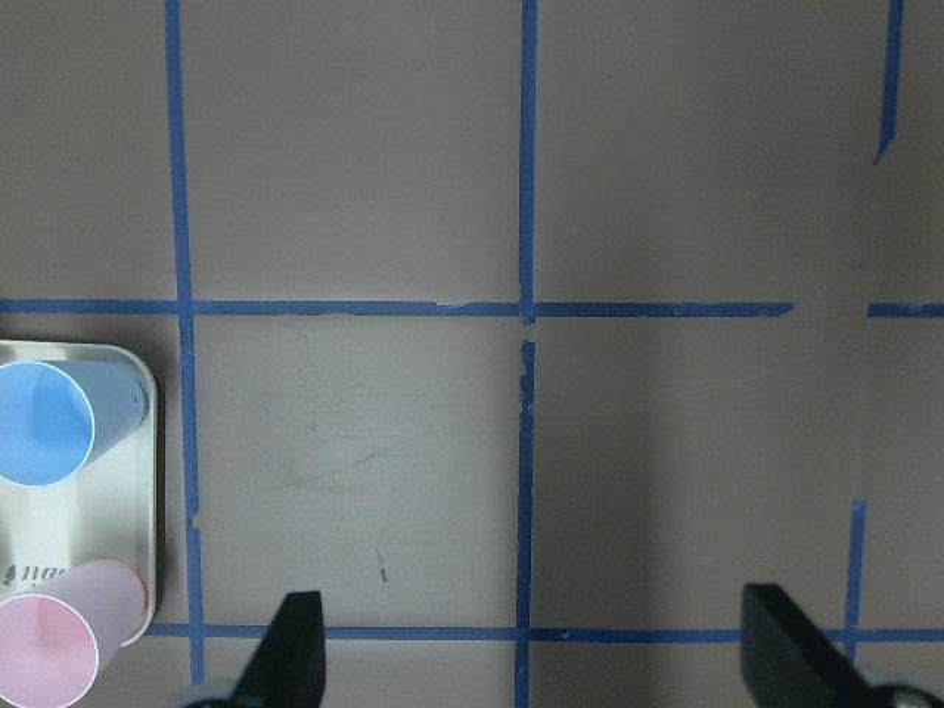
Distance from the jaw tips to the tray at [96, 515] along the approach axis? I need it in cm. 32.7 cm
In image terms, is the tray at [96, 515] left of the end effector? yes
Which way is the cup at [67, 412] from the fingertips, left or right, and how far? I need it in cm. 29.2 cm to the left
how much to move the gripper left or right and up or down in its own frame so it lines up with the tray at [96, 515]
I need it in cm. 29.2 cm to the left, 9.6 cm down
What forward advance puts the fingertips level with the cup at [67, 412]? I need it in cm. 30.0 cm
